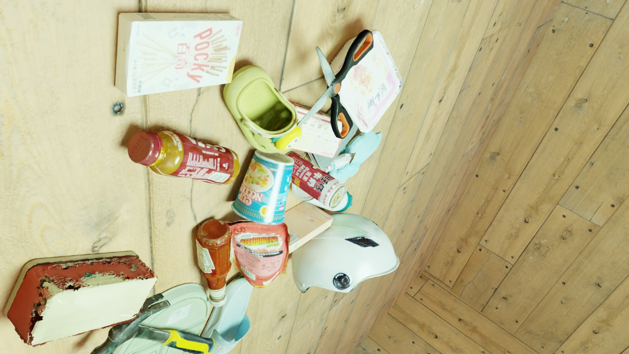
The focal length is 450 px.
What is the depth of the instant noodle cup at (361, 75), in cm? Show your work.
Edges: (366, 30), (366, 132)
Actual size ~ 19.5 cm
Size in the image = 132 - 30 = 102 px
Distance = focal length * actual size / size in the image = 450 * 19.5 / 102 = 86.0 cm
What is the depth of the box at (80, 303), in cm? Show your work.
Edges: (4, 311), (154, 272)
Actual size ~ 20.2 cm
Size in the image = sqrt((154 - 4)**2 + (311 - 272)**2) = 155 px
Distance = focal length * actual size / size in the image = 450 * 20.2 / 155 = 58.6 cm
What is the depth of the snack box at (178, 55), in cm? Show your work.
Edges: (116, 52), (237, 52)
Actual size ~ 14.2 cm
Size in the image = 237 - 116 = 121 px
Distance = focal length * actual size / size in the image = 450 * 14.2 / 121 = 52.8 cm
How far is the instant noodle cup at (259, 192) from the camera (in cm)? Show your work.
Edges: (269, 153), (257, 223)
Actual size ~ 12.4 cm
Size in the image = sqrt((269 - 257)**2 + (223 - 153)**2) = 71 px
Distance = focal length * actual size / size in the image = 450 * 12.4 / 71 = 78.6 cm
